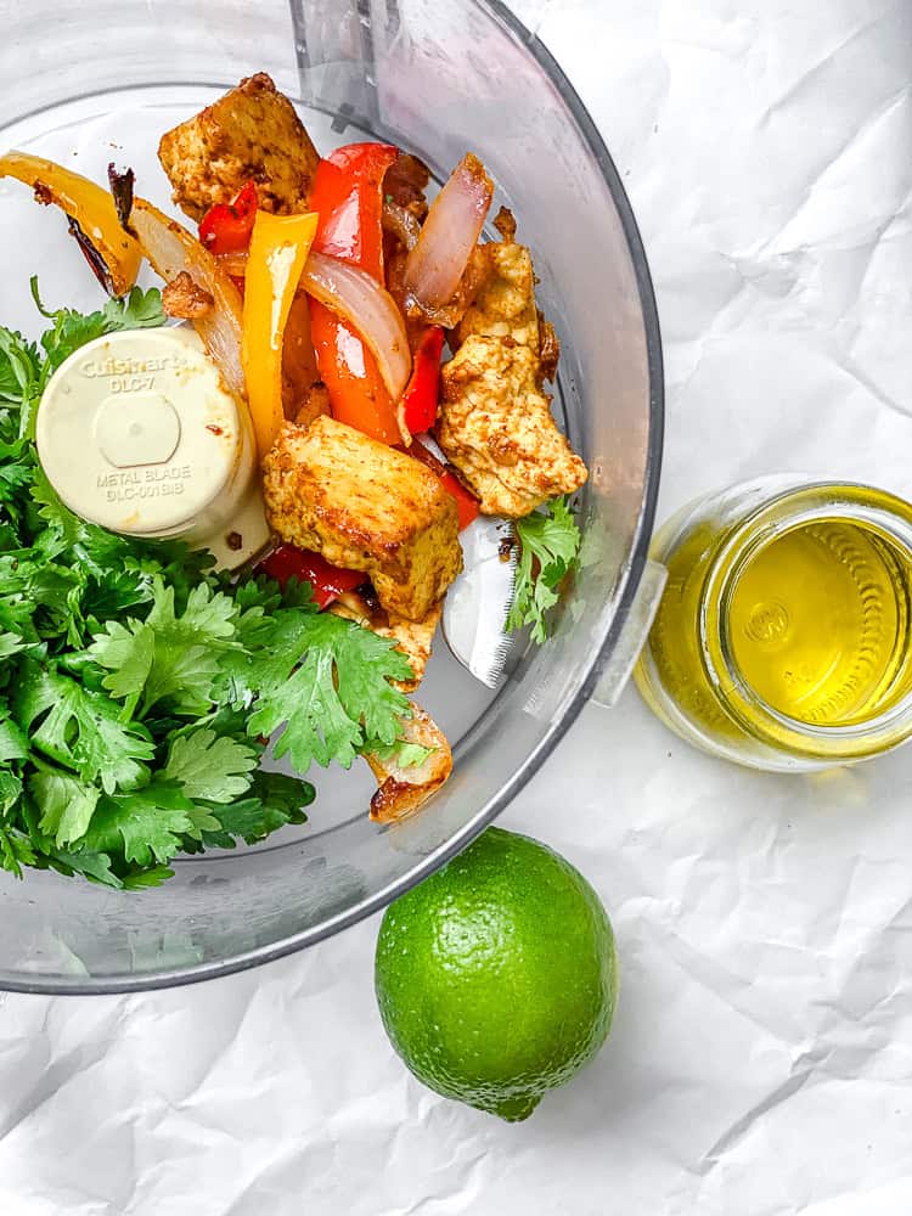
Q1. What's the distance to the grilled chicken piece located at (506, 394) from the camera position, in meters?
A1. 0.397 m.

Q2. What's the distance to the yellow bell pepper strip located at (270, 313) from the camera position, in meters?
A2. 0.387 m.

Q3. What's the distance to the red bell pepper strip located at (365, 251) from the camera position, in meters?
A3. 0.393 m.

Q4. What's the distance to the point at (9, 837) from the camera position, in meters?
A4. 0.377 m.

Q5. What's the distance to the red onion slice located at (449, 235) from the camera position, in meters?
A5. 0.394 m.

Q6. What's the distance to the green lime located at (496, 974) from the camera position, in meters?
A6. 0.395 m.

